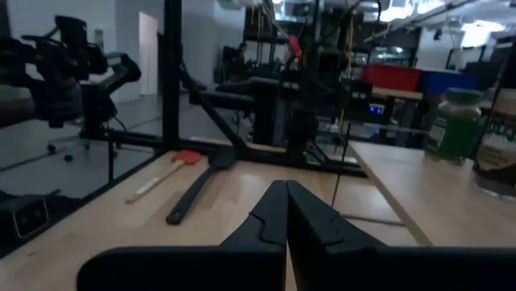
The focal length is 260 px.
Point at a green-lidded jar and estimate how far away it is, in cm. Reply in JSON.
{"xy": [455, 129], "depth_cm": 37.2}
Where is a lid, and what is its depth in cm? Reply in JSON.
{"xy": [464, 96], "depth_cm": 36.0}
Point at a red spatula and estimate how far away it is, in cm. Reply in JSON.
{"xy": [187, 157], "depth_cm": 70.6}
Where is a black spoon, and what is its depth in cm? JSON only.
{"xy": [221, 160], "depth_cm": 67.1}
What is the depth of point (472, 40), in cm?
465.6
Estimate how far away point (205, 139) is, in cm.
86.1
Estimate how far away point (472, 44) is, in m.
4.66
